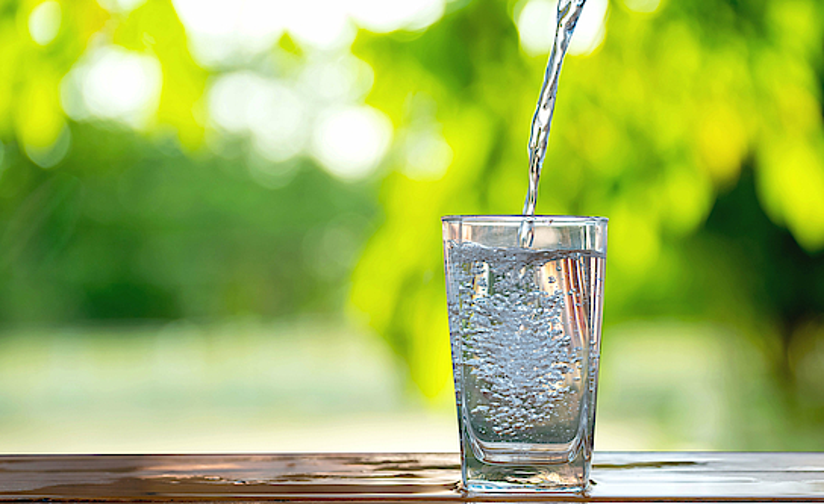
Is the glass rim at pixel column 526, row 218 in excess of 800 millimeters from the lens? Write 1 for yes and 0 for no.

0

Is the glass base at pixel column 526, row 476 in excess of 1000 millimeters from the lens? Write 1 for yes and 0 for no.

0

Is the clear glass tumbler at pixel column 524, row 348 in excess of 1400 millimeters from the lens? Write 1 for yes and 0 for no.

0

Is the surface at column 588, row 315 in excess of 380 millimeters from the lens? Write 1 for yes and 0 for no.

1

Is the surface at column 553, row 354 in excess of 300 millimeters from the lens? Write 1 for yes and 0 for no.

1

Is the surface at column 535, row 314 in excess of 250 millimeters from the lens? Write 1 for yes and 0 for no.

1

